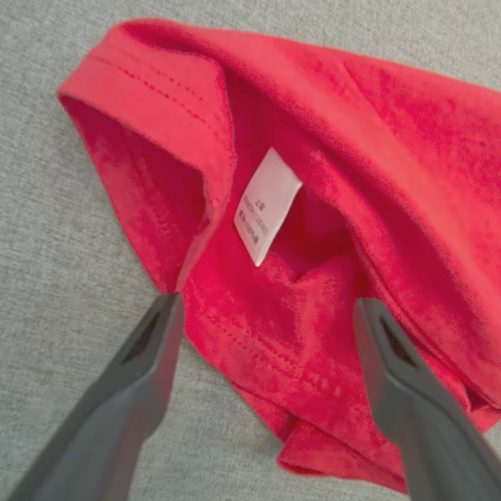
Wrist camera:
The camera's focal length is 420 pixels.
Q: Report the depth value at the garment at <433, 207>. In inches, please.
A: 4.6 inches.
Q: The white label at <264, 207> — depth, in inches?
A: 5.1 inches.
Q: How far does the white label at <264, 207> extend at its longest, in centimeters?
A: 2.8 centimeters.
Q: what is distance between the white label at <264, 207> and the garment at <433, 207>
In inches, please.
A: 1.9 inches.
